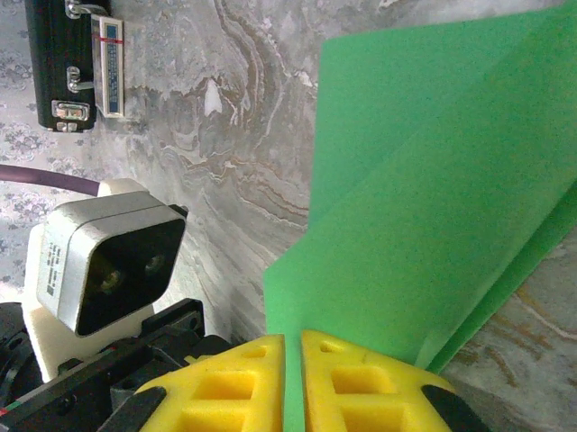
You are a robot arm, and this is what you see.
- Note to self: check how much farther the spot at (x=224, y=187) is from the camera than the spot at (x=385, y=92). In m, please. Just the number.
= 0.099
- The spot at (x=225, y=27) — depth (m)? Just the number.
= 0.159
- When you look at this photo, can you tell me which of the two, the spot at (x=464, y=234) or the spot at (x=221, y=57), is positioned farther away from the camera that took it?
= spot at (x=221, y=57)
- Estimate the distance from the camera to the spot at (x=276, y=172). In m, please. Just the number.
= 0.137
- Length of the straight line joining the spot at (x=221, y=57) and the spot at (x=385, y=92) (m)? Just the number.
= 0.113
